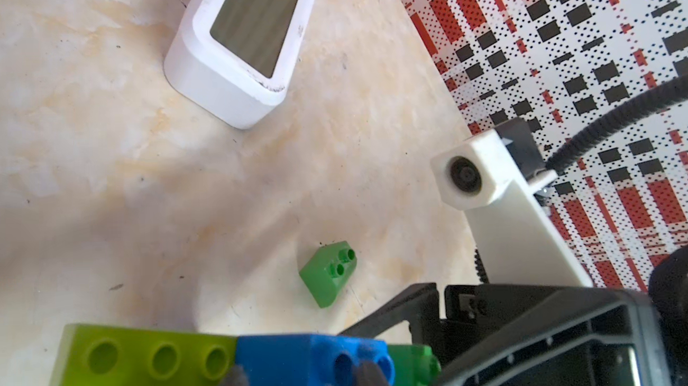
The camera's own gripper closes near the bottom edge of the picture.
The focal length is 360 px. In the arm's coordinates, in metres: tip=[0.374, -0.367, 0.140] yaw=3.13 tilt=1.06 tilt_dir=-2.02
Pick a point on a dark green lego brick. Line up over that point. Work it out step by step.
Dark green lego brick: pixel (418, 367)
Going straight down, the gripper lands at: (297, 383)
Gap right in the image ≈ 0.051 m
Gap up in the image ≈ 0.003 m
Image right, in the arm's axes = (cos(yaw), sin(yaw)) = (cos(3.13), sin(3.13)) = (-1.000, 0.012)
Image up, in the arm's axes = (-sin(yaw), cos(yaw)) = (-0.012, -1.000)
Move = gap right × image right + gap up × image up = 0.051 × (-1.000, 0.012) + 0.003 × (-0.012, -1.000) = (-0.051, -0.002) m
Target = tip + move = (0.374, -0.367) + (-0.051, -0.002) = (0.323, -0.369) m
Distance to move = √((-0.051)² + (-0.002)²) = 0.051 m
Lined up before moving (within 0.02 m)? 0.051 ≥ 0.02, so no
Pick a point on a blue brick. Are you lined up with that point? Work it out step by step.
Blue brick: pixel (298, 369)
Going straight down, the gripper lands at: (297, 383)
Gap right in the image ≈ -0.003 m
Gap up in the image ≈ 0.003 m
Image right, in the arm's axes = (cos(yaw), sin(yaw)) = (cos(3.13), sin(3.13)) = (-1.000, 0.012)
Image up, in the arm's axes = (-sin(yaw), cos(yaw)) = (-0.012, -1.000)
Move = gap right × image right + gap up × image up = -0.003 × (-1.000, 0.012) + 0.003 × (-0.012, -1.000) = (0.003, -0.003) m
Target = tip + move = (0.374, -0.367) + (0.003, -0.003) = (0.377, -0.370) m
Distance to move = √(0.003² + (-0.003)²) = 0.004 m
Lined up (within 0.02 m)? 0.004 < 0.02, so yes
